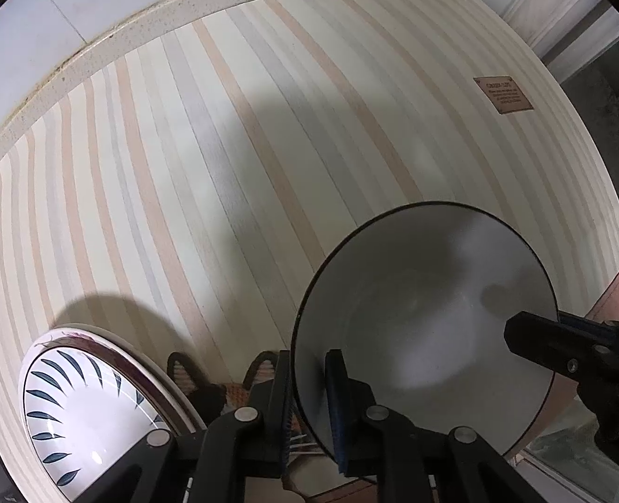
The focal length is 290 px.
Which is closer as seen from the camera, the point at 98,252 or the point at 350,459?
the point at 350,459

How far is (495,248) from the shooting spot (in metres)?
0.106

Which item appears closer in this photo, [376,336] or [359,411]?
[359,411]

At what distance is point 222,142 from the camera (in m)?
0.208

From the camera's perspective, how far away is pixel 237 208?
201 millimetres

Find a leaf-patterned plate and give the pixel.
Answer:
(71, 410)

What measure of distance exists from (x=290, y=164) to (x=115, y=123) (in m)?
0.180

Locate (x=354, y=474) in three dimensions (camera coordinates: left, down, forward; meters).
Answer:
(-0.013, 0.060, 0.061)

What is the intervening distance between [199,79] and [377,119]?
163 millimetres

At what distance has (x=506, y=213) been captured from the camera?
0.211m

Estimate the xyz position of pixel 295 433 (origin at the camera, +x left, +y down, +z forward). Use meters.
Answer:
(0.010, 0.131, 0.180)

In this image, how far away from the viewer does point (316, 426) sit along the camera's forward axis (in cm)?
9.2

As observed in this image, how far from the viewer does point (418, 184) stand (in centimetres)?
21.0

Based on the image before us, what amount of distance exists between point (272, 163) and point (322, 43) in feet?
0.480

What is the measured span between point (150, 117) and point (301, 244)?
180 millimetres

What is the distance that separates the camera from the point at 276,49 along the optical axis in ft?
0.740

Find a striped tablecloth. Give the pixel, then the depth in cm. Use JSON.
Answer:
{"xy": [258, 162], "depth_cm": 20.7}

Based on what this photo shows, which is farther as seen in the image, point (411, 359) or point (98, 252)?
point (98, 252)

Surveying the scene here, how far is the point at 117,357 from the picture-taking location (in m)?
0.141
